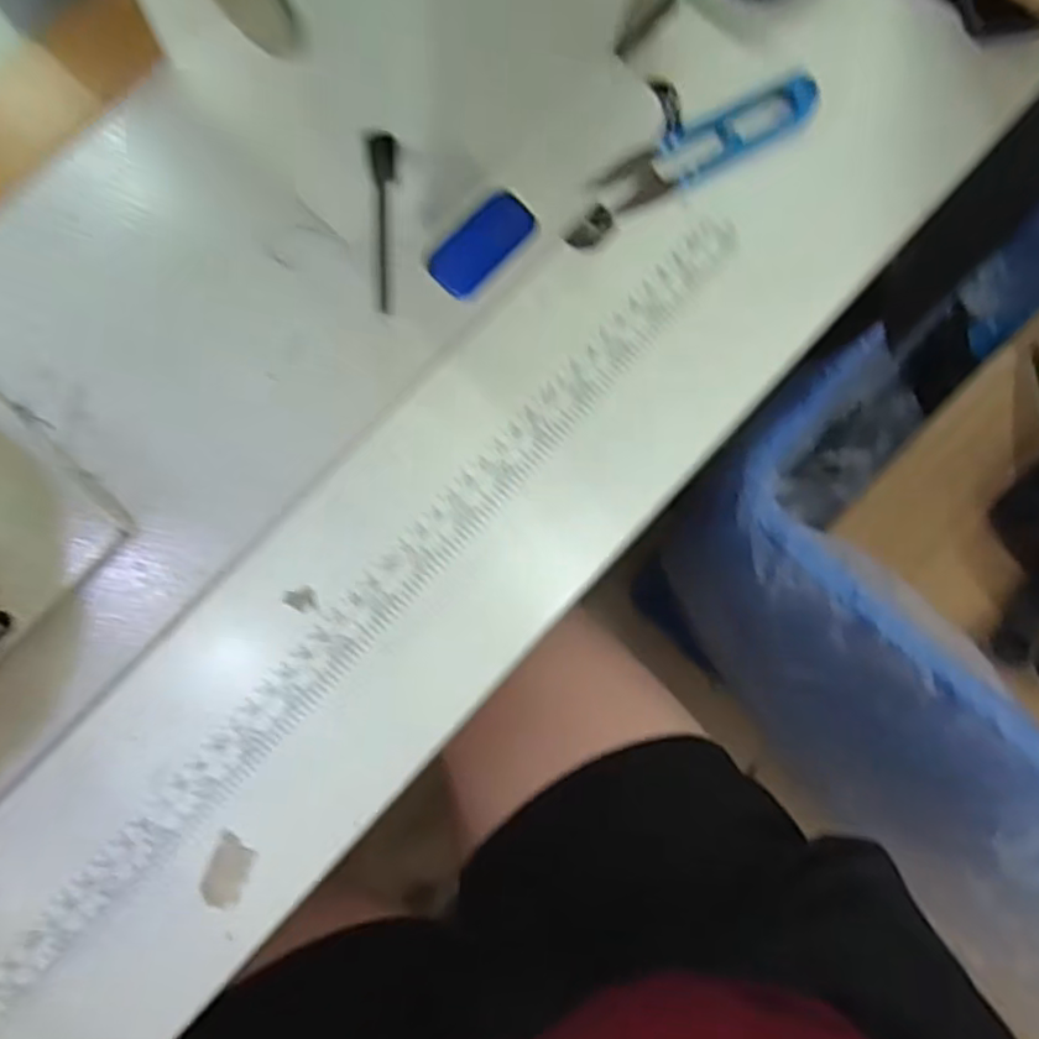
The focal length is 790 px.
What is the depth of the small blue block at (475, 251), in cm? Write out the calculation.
Edges: (440, 285), (523, 203)
Physical span ≈ 5.3 cm
Span in pixels = √((523 - 440)² + (285 - 203)²) = 117 px
Depth = focal length · physical span / span in pixels = 790 · 5.3 / 117 = 35.8 cm
